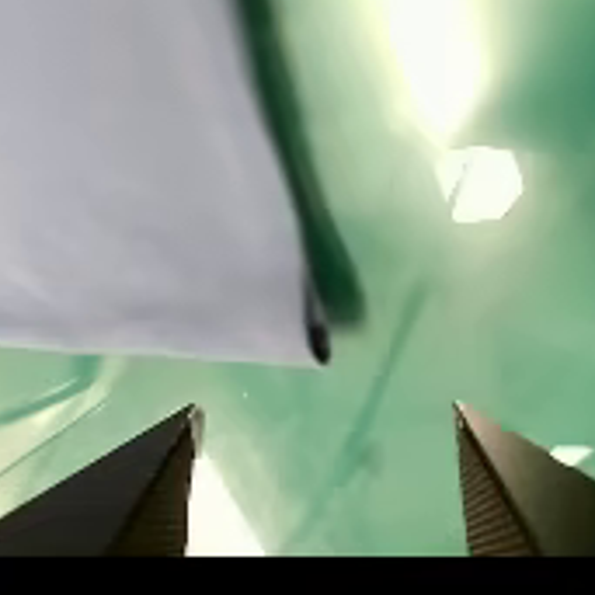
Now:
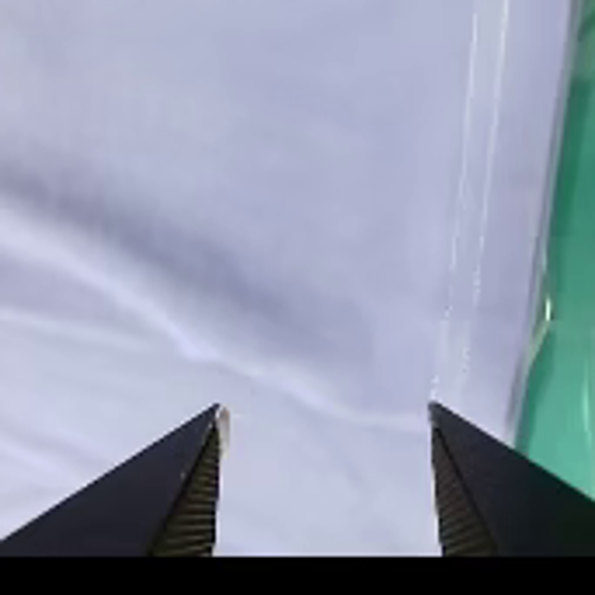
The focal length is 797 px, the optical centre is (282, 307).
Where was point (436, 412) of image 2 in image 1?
on the gripper
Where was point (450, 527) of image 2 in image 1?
on the gripper
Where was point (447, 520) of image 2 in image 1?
on the gripper
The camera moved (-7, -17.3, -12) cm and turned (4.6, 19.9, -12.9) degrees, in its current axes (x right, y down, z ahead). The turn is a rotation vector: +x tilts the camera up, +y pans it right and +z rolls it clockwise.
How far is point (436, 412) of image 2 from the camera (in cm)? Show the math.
In image 1: it moves with the camera, so can't triangulate
Estimated depth ~ 16.3 cm
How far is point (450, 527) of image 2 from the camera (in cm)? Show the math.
In image 1: it moves with the camera, so can't triangulate
Estimated depth ~ 14.8 cm
